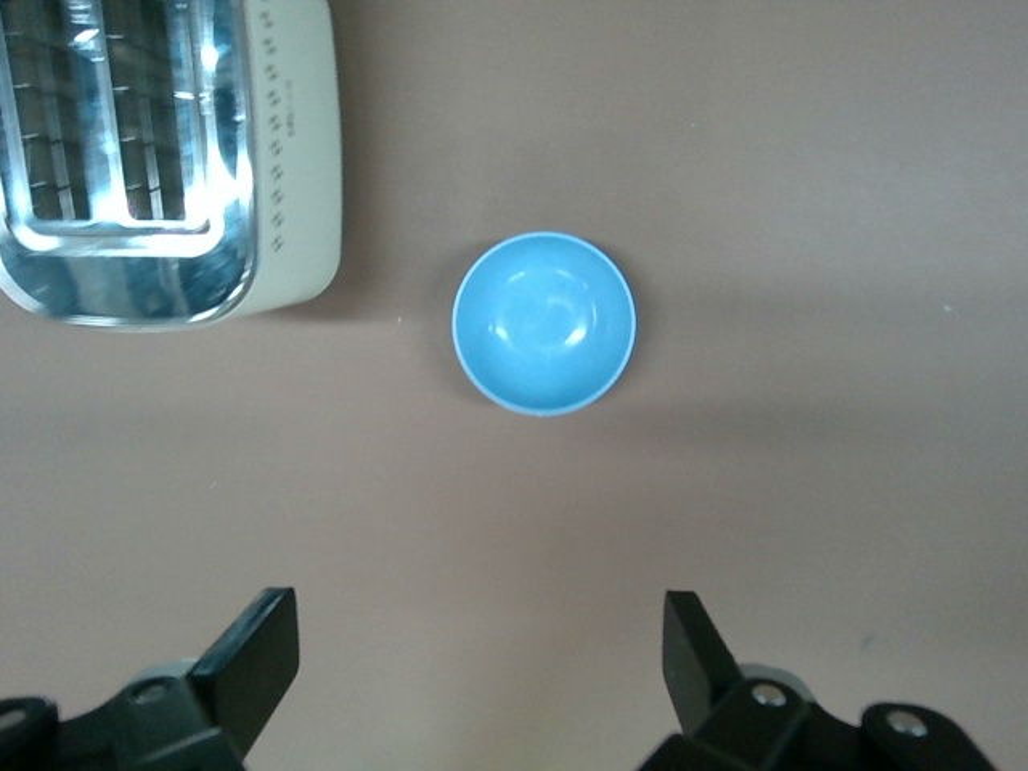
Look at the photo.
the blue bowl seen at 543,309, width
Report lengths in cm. Approximately 13.8 cm
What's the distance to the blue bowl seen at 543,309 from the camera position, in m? Approximately 0.494 m
